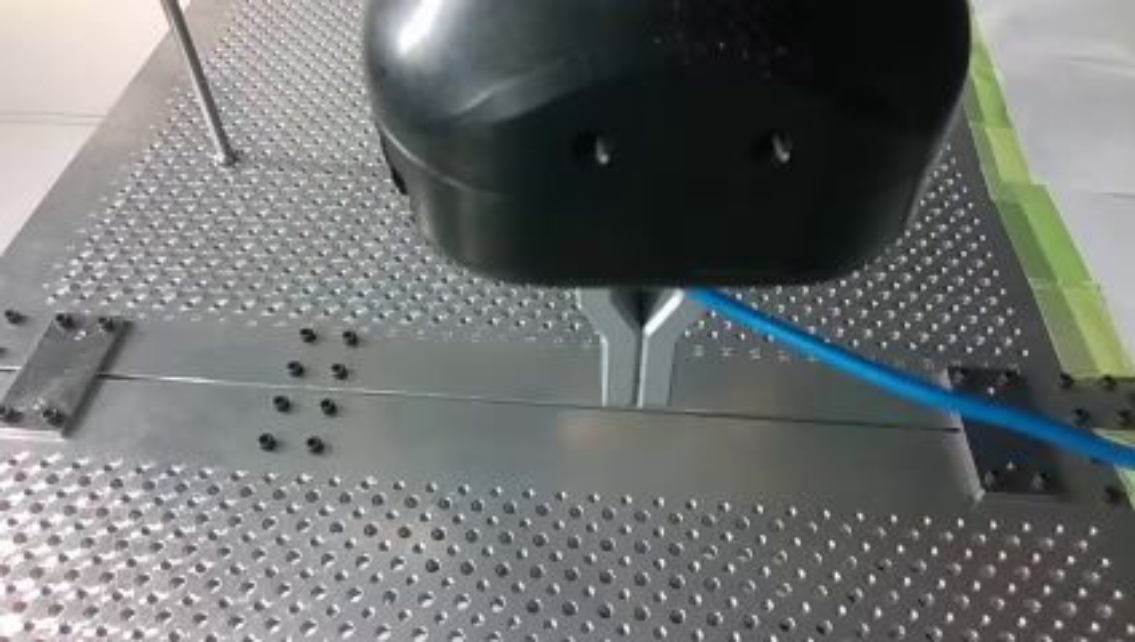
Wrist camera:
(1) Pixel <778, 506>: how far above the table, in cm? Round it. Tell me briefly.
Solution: It's 0 centimetres up.
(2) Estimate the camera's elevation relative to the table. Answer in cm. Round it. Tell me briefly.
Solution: The camera is at 44 centimetres.
